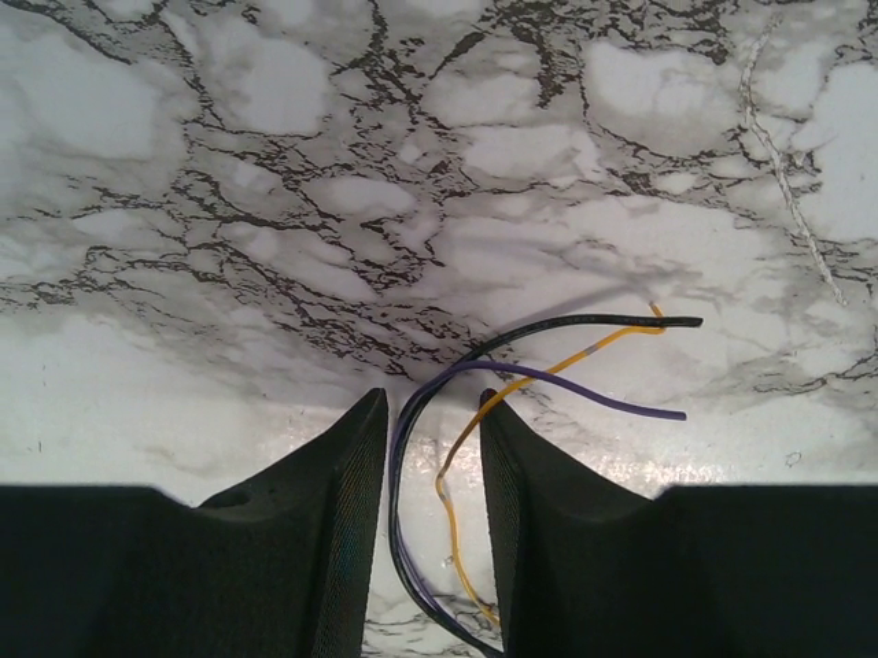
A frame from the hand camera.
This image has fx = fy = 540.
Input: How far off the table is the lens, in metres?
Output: It's 0.137 m up.
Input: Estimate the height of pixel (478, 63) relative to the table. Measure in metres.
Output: It's 0.000 m up.
